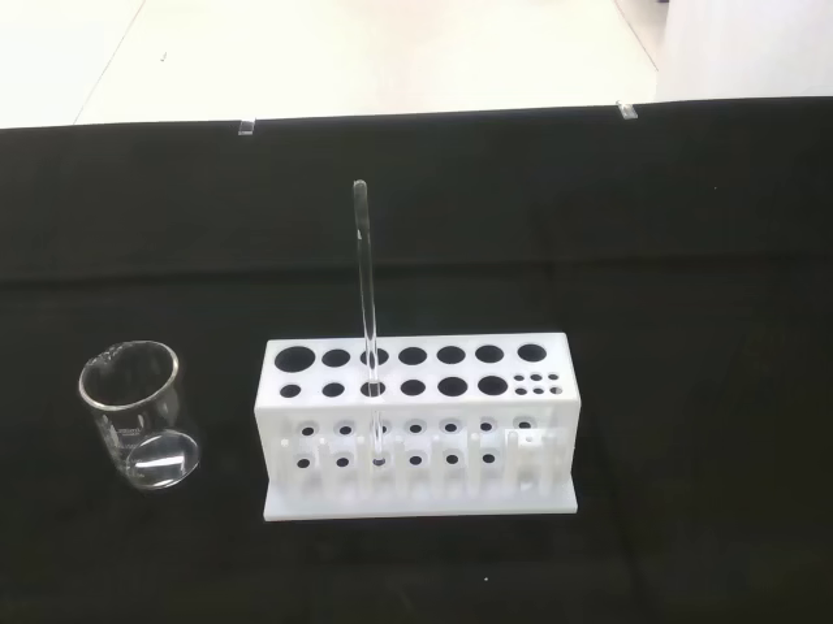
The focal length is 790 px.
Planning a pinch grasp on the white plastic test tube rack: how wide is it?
around 5.2 in
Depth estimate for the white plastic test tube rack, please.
around 21.8 in
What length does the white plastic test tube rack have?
around 8.9 in
